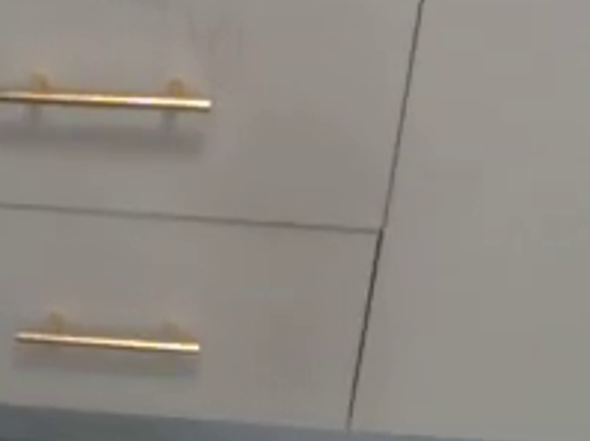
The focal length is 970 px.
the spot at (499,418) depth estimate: 90 cm
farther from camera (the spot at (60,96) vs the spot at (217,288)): The spot at (217,288)
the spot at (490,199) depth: 74 cm
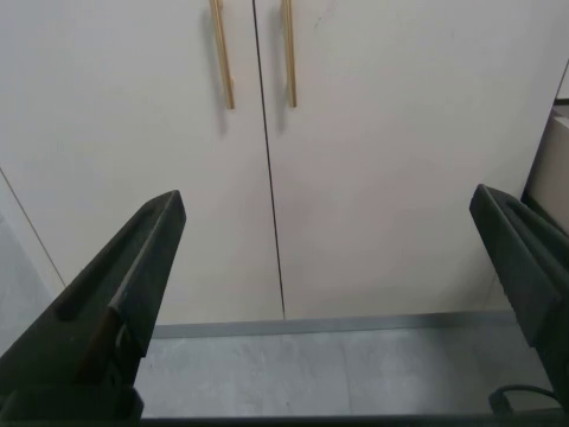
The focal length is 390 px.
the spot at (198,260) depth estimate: 69 cm
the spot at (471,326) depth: 86 cm
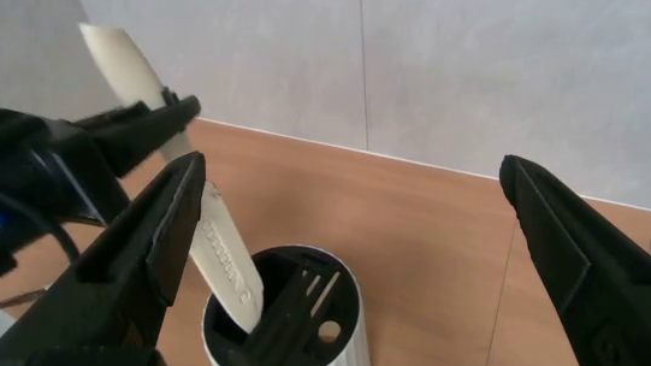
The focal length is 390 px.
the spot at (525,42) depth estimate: 57 cm
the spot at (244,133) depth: 95 cm
